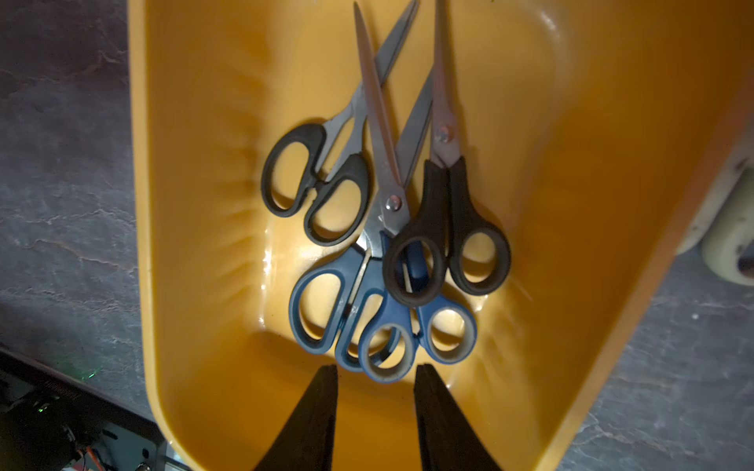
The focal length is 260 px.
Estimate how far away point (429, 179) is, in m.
0.124
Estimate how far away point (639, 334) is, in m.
0.141
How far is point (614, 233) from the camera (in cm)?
8.4
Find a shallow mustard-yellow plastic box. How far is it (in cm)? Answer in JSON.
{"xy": [606, 94], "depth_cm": 9.4}
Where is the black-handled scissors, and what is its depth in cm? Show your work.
Pixel: (318, 136)
Edge pixels: (262, 170), (367, 163)
Size in the image = sqrt((367 - 262)^2 + (170 - 163)^2) = 105 px
Actual size ≈ 5.7 cm
Depth = focal length * actual size / size in the image = 260 * 5.7 / 105 = 14.1 cm
